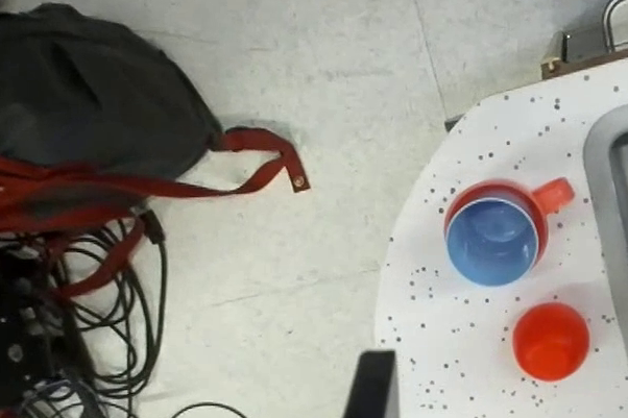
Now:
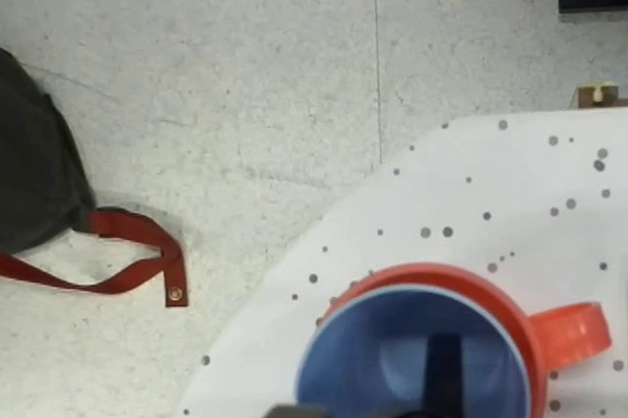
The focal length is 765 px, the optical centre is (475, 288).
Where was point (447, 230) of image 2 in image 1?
[490, 154]
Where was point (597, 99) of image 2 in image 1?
[551, 68]
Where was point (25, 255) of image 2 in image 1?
[184, 177]
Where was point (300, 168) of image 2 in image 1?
[365, 63]
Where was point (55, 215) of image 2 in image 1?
[199, 144]
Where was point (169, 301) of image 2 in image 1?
[296, 188]
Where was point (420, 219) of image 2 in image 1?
[476, 152]
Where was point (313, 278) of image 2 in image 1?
[433, 189]
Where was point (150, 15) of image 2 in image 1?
out of view
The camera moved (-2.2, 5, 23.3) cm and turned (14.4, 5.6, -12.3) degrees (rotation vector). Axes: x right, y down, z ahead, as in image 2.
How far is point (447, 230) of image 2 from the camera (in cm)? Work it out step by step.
Match in image 1: (490, 154)
Lens distortion: small
With the camera's turn undone = (490, 154) rotated by (-14.4, -5.6, 12.3) degrees = (423, 345)
Disparity in y = 345 - 230 = 115 px
Pixels from centre = 345 - 288 = 57 px
Depth = (focal length × move down - pixels from centre × move ahead) / disparity = (765 × 5 - 57 × 23.3) / 115 = (3825 - 1328.1) / 115 = 2496.9 / 115 = 21.7 cm
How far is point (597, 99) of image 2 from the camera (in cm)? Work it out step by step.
Match in image 1: (551, 68)
Lens distortion: small
With the camera's turn undone = (551, 68) rotated by (-14.4, -5.6, 12.3) degrees = (498, 278)
Disparity in y = 278 - 99 = 179 px
Pixels from centre = 278 - 288 = -10 px
Depth = (focal length × move down - pixels from centre × move ahead) / disparity = (765 × 5 - (-10) × 23.3) / 179 = (3825 - (-233)) / 179 = 4058 / 179 = 22.7 cm
